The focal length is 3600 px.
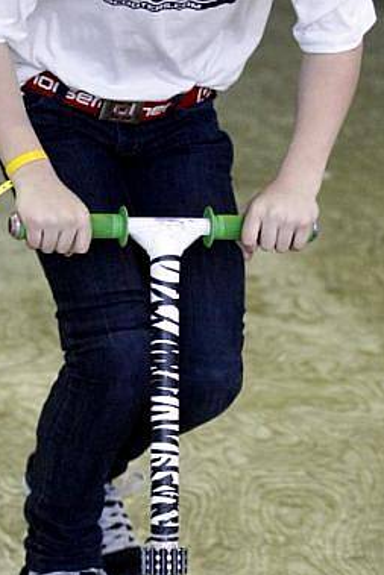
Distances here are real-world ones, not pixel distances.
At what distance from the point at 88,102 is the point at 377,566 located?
131cm

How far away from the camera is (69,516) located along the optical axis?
5612mm

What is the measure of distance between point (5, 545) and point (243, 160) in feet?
14.2

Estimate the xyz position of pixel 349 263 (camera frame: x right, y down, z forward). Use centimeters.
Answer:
(40, -6, 919)

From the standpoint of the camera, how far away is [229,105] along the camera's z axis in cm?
1180

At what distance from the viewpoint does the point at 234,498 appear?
6862 mm

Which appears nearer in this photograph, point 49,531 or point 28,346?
point 49,531

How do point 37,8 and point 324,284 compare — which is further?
point 324,284

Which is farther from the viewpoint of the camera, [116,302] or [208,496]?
[208,496]

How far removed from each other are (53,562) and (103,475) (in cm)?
21

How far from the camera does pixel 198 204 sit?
17.9ft

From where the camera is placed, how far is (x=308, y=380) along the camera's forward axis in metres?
7.86

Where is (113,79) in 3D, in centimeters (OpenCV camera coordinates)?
(-12, -31, 542)

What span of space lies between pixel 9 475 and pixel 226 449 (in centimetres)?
48

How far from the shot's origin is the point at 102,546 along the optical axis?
19.6ft

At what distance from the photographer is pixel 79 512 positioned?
5608 millimetres

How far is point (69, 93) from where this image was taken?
5455mm

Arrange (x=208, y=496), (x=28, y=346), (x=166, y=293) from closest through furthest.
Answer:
(x=166, y=293)
(x=208, y=496)
(x=28, y=346)

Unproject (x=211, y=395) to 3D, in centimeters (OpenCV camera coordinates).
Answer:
(3, 16, 539)

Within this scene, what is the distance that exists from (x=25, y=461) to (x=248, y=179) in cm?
339

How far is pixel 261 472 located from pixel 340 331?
1371 mm

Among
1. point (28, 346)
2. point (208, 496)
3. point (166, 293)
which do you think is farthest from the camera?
point (28, 346)

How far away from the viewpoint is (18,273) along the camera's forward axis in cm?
908
